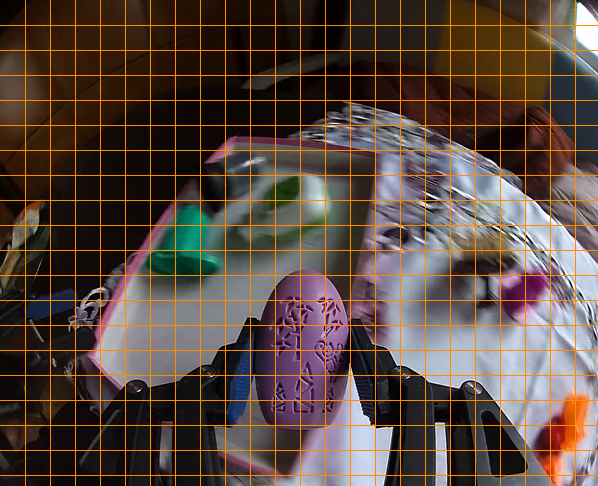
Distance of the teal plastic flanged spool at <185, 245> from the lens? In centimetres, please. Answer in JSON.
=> {"estimate_cm": 18.9}
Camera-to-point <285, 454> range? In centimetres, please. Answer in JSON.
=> {"estimate_cm": 12.3}
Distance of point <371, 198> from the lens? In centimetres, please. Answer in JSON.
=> {"estimate_cm": 22.6}
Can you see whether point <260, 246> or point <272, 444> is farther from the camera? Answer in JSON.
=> {"estimate": "point <260, 246>"}
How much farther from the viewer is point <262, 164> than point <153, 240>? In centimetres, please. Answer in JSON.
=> {"estimate_cm": 4.2}
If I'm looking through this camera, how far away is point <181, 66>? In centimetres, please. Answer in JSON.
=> {"estimate_cm": 75.7}
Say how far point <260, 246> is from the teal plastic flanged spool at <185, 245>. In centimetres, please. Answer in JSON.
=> {"estimate_cm": 6.8}
